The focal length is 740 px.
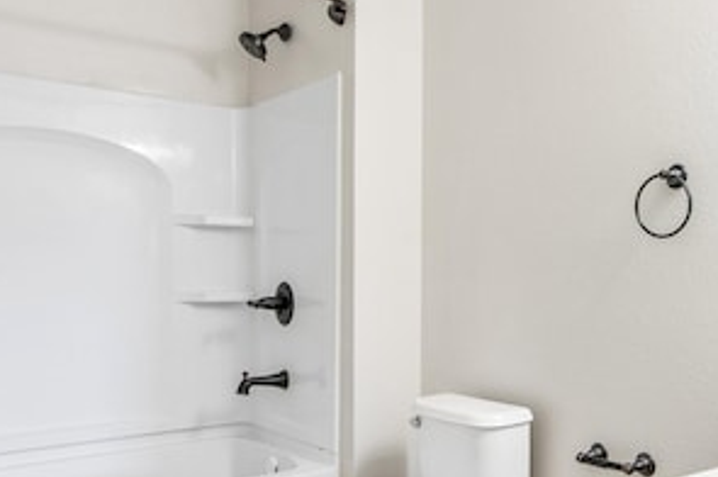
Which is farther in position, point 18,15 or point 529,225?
point 18,15

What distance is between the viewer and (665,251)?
71.1 inches

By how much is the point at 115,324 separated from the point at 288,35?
1.36 m

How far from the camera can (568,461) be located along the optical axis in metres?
2.09

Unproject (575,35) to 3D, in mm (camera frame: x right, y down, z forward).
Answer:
(642, -598, 2121)

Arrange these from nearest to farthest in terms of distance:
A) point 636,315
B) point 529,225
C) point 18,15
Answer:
point 636,315 → point 529,225 → point 18,15

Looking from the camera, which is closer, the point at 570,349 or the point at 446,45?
the point at 570,349

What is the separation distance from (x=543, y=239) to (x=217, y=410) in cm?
183

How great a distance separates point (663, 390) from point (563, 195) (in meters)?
0.65

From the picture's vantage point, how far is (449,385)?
8.51 feet

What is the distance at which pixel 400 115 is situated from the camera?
9.05ft

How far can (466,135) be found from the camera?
2556mm

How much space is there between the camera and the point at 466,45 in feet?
8.43

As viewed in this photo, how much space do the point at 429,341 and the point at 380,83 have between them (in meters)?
0.95

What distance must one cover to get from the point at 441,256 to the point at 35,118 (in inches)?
64.4

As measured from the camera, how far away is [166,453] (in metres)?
3.24

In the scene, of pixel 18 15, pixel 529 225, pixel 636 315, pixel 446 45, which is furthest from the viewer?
pixel 18 15

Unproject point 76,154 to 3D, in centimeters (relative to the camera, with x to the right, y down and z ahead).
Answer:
(-108, -32, 327)

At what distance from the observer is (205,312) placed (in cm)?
340

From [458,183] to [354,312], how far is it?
1.91ft

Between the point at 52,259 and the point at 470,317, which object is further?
the point at 52,259

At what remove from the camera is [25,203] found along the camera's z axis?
317cm

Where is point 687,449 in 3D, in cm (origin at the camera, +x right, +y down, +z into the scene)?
(83, 53, 172)
